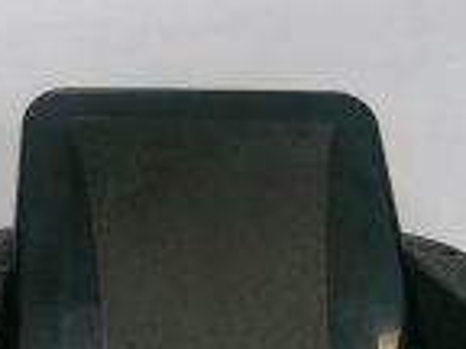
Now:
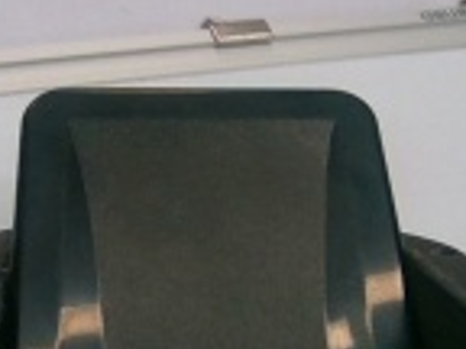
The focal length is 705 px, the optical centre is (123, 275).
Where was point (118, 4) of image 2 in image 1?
out of view
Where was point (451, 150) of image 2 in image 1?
[408, 15]
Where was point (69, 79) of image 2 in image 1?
out of view
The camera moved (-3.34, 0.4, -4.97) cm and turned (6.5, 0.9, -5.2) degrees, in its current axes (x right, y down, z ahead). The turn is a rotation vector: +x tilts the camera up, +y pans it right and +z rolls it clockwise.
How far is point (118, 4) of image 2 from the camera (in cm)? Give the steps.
Same point in image 1: out of view, so can't triangulate
Depth by eye ≈ 24.1 cm
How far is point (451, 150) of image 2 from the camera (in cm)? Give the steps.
Same point in image 1: (408, 15)
Lens distortion: small
With the camera's turn undone = (408, 15) rotated by (-6.5, -0.9, 5.2) degrees = (404, 129)
Parallax in x = 404 − 451 = -47 px
Pixels from centre = 404 − 123 = 281 px
Depth = (focal length × move right − pixels from centre × move ahead) ÷ parallax = (705 × (-3.34) − 281 × (-4.97)) ÷ (-47) = (-2354.7 − (-1396.57)) ÷ (-47) = -958.13 ÷ (-47) = 20.4 cm
